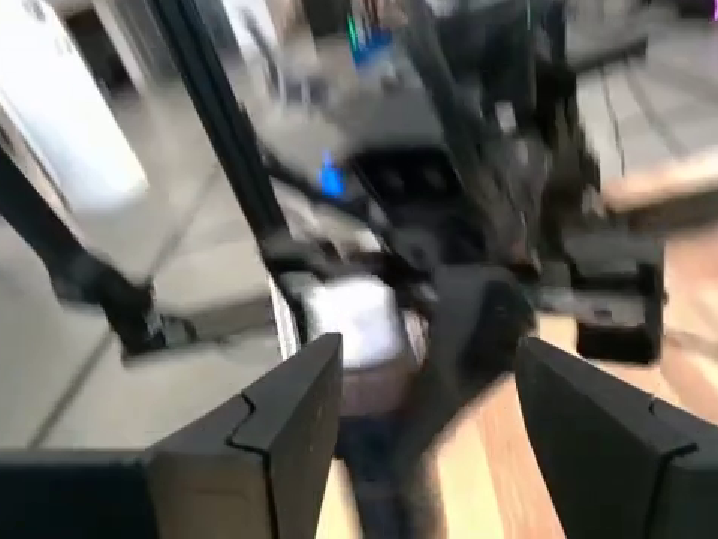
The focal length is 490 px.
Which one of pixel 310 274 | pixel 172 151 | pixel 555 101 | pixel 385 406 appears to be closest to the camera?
pixel 385 406

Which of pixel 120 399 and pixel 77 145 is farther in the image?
pixel 77 145

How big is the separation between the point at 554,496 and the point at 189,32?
20.32 inches

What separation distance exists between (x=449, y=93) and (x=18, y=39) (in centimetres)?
398.3

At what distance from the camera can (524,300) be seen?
0.181m

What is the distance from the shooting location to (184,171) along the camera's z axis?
4401mm

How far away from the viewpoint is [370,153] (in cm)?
20.2

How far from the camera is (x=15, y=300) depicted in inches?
125.65

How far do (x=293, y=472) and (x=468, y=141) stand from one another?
147mm

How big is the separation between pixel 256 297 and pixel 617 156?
2405mm

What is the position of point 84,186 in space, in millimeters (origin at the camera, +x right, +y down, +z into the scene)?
(-2113, -640, 3852)

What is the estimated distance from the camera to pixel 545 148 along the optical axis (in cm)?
27.5

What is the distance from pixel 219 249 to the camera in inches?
115.21

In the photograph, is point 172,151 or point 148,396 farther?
point 172,151

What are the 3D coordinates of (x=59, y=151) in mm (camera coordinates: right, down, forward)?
(-2179, -855, 3641)

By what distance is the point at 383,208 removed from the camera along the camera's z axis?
0.230 metres

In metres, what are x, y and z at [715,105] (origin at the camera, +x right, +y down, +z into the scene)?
(2.033, -0.933, 2.646)

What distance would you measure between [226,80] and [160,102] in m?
6.244

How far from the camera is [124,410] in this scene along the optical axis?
6.422 ft

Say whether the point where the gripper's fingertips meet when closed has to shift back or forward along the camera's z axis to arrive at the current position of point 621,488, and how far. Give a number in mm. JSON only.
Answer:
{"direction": "back", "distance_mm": 43}

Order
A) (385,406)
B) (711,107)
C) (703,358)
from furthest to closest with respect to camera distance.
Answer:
(711,107) → (703,358) → (385,406)

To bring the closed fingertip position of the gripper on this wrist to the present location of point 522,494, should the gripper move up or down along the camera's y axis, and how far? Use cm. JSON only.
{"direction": "down", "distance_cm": 16.5}

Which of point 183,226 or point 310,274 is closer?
point 310,274

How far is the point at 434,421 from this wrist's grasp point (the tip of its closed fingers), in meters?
0.063

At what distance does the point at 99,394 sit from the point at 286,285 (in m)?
2.185

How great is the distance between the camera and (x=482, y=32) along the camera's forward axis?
0.214m

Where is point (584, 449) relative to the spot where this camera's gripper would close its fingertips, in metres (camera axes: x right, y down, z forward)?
(0.019, 0.010, -0.033)
